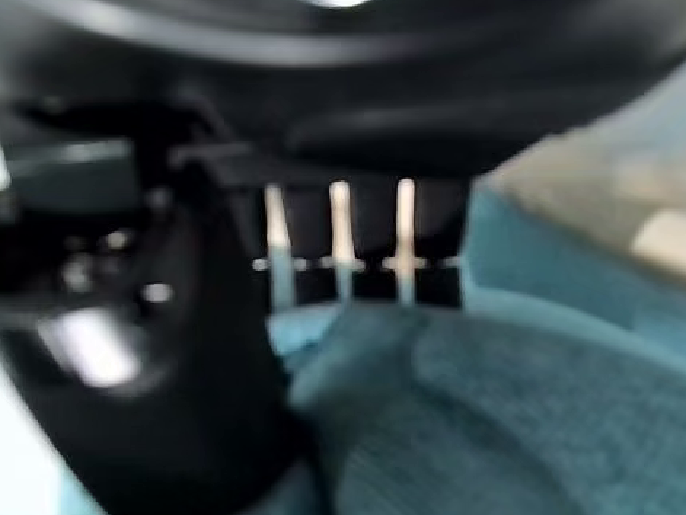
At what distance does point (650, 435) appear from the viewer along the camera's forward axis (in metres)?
0.08

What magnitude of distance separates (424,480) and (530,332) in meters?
0.04

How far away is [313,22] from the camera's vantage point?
0.05 meters

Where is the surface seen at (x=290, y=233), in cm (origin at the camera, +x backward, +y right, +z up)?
(-13.2, -1.6, 0.7)

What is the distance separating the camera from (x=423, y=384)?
0.262 feet

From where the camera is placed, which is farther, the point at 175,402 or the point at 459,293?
the point at 459,293

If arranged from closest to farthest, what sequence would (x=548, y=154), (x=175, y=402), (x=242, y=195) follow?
(x=175, y=402)
(x=242, y=195)
(x=548, y=154)

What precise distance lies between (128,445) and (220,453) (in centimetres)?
1.3

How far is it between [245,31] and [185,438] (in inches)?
2.21

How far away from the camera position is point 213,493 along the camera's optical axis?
0.237 ft

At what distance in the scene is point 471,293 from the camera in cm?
12.0

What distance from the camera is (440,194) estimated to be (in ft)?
0.35

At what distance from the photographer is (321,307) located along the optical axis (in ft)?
0.38

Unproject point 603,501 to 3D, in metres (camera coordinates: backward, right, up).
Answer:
(-0.072, 0.045, -0.042)

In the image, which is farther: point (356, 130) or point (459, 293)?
point (459, 293)

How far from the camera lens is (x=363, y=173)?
7.7 cm

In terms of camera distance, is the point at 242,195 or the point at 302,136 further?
the point at 242,195

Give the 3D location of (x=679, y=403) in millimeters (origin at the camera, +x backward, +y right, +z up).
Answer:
(-84, 67, -29)

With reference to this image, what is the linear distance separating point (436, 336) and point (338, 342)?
0.077ft

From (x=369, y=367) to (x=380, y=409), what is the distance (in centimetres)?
1.0

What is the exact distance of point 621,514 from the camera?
0.07m

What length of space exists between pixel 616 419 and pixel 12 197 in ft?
0.34

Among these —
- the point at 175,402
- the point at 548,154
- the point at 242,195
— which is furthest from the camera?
the point at 548,154
